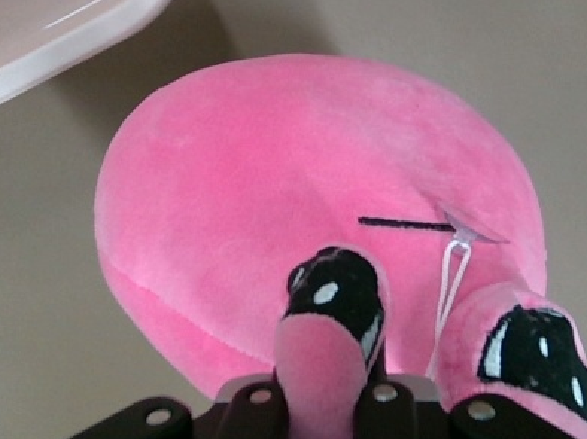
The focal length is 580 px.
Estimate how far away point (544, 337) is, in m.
0.159
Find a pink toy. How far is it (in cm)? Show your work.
Location: (303, 210)
Edge pixels: (118, 298), (542, 242)
Size in the image = √((542 - 118)² + (298 - 242)²) = 428 px
Real size ≈ 14.7 cm
Distance = focal length · real size / size in the image = 580 · 14.7 / 428 = 19.9 cm
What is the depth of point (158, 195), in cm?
19.5
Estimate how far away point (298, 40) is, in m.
0.430
